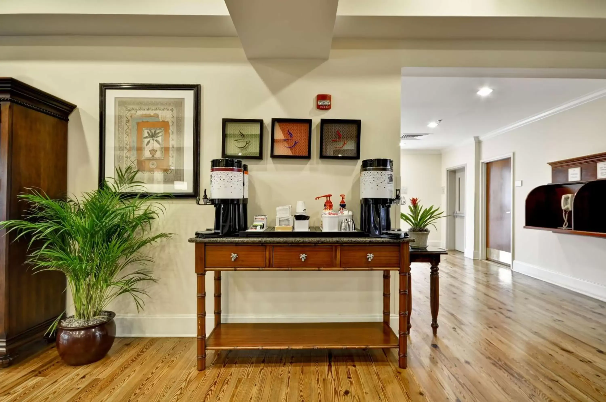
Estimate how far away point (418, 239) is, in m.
2.391
